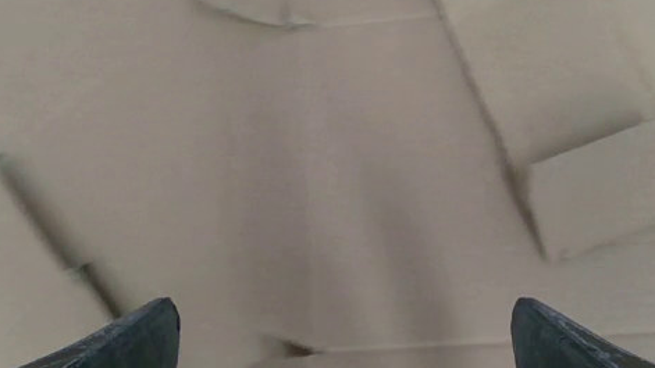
Operator: tcp to the cardboard at (612, 188) along the approach axis, how far
Roughly is fine. Spell it out.
Robot: Seventy-one millimetres.
Operator: I need to center on the cardboard at (612, 188). Shift left or right?
Robot: Right.
